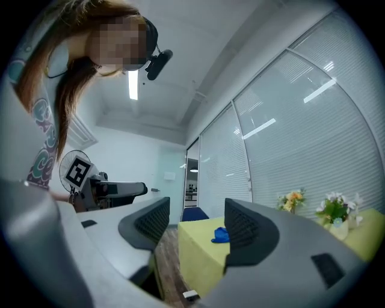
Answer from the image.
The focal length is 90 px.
Question: Compare the towel located at (220, 234) with the surface at (242, 123): which one is closer to the camera?
Answer: towel located at (220, 234)

Question: Compare the surface at (244, 79) with the surface at (125, 136): which one is closer to the camera?
Answer: surface at (244, 79)

Question: Compare the surface at (200, 69) with the surface at (122, 136): which one is closer to the camera?
Answer: surface at (200, 69)

Question: Compare the surface at (124, 190) with the surface at (182, 235): which one is closer to the camera?
Answer: surface at (124, 190)

Question: Give an estimate of the distance between the surface at (244, 79) and the towel located at (220, 234). Measure in centimeters. No need to be exact.
Answer: 176

Question: Checking: how far is the surface at (124, 190) from the surface at (200, 69), in centimeters? No need to be exact.
Answer: 235

